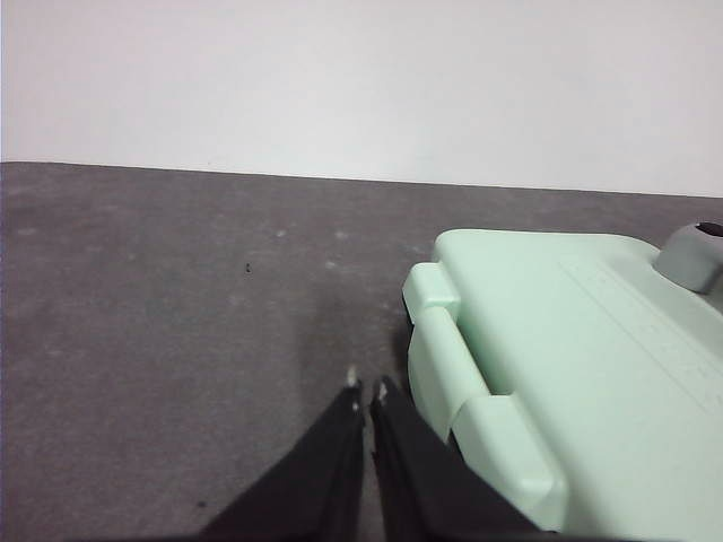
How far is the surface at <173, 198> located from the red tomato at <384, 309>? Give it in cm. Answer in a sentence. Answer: I can't tell, because I don't see any red tomato.
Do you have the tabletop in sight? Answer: yes
